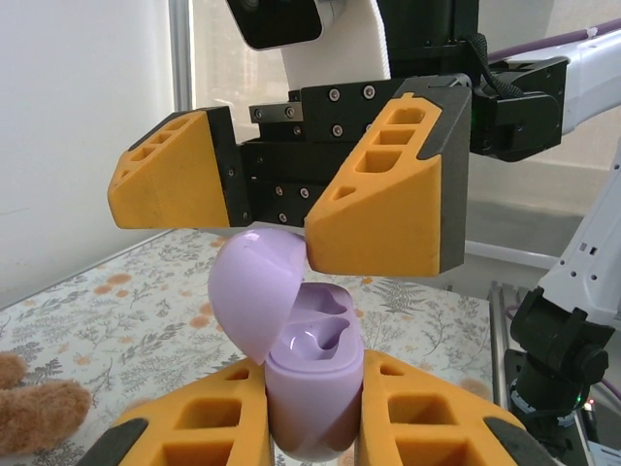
between point column 264, row 71 and point column 428, row 177 which is further from camera Point column 264, row 71.
Is the lilac case @ column 310, row 387 or is point column 97, row 280 the farther one from the camera? Point column 97, row 280.
How far off is point column 175, row 210 from whoever took this picture? Approximately 16.7 cm.
